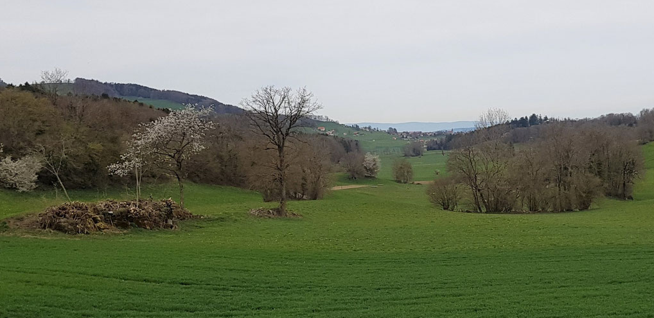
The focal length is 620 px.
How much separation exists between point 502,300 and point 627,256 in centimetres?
994

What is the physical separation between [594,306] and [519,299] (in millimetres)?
2381

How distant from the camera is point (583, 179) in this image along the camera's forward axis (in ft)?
203

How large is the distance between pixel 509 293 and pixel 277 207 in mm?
33314

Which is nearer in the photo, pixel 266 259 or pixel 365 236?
pixel 266 259

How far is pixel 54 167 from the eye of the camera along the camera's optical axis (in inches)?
2747

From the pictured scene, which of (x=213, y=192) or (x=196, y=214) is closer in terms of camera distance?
(x=196, y=214)

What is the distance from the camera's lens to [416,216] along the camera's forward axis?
50.7 metres

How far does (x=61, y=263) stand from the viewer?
26033 millimetres

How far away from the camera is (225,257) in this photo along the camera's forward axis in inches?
1099

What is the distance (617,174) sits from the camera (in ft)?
228

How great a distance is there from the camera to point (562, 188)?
205 ft

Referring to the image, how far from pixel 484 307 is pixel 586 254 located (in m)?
10.9

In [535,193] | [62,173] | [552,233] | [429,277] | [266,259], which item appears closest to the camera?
[429,277]

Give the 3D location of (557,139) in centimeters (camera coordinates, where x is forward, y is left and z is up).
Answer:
(6852, -2685, 228)

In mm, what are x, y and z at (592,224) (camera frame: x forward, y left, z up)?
(40651, -18575, -4624)

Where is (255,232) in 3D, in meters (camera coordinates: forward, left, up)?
(38.59, 4.00, -4.42)

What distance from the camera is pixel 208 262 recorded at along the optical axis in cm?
2666

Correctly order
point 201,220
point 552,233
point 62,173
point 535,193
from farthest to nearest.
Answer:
point 62,173, point 535,193, point 201,220, point 552,233

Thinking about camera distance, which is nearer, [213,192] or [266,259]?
[266,259]

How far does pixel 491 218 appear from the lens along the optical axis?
4738 centimetres

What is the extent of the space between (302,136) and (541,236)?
3844 centimetres

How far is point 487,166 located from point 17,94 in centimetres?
5283
